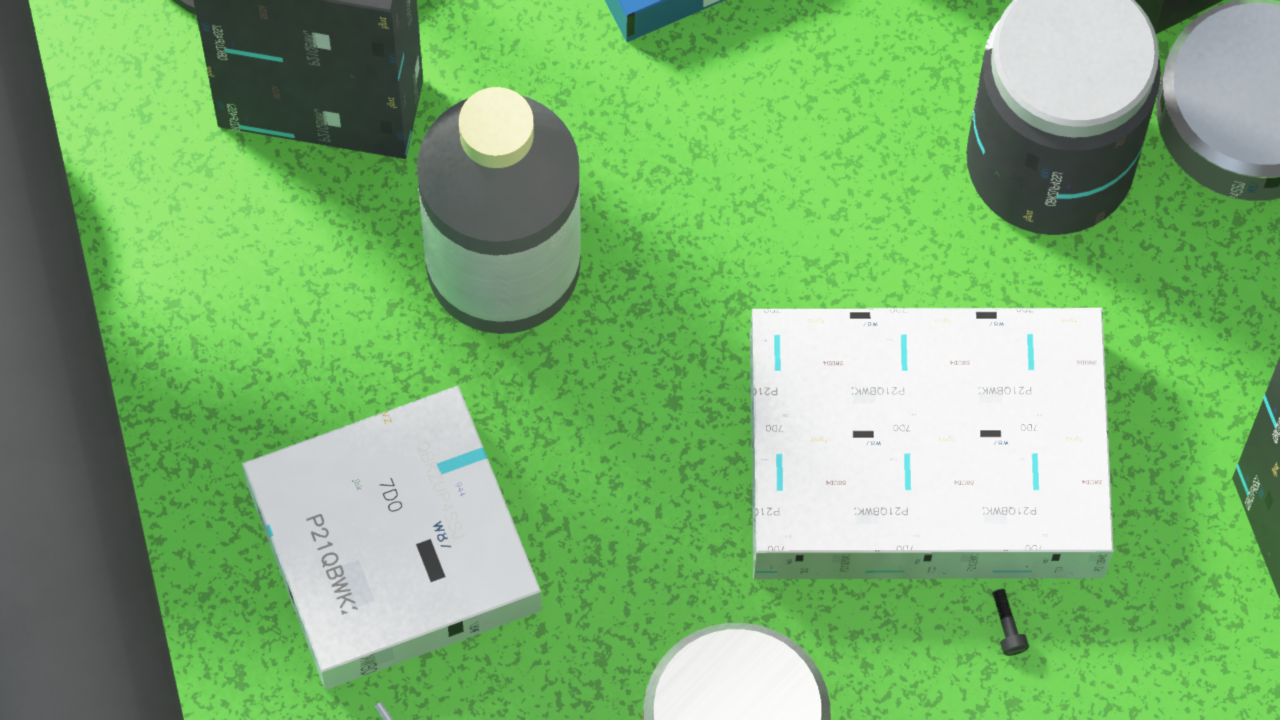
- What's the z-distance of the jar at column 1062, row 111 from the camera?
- About 1.87 m
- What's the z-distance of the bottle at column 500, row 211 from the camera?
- About 1.86 m
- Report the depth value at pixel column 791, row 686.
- About 1.79 m
